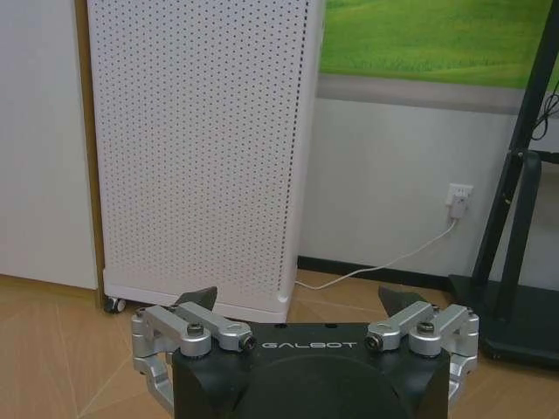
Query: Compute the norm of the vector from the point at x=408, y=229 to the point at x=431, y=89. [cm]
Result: 51.3 cm
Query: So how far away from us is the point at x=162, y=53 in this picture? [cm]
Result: 80.1 cm
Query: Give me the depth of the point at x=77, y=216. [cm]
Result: 96.1 cm
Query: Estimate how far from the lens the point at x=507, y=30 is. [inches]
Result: 42.8 in
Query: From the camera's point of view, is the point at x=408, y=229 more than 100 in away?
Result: no
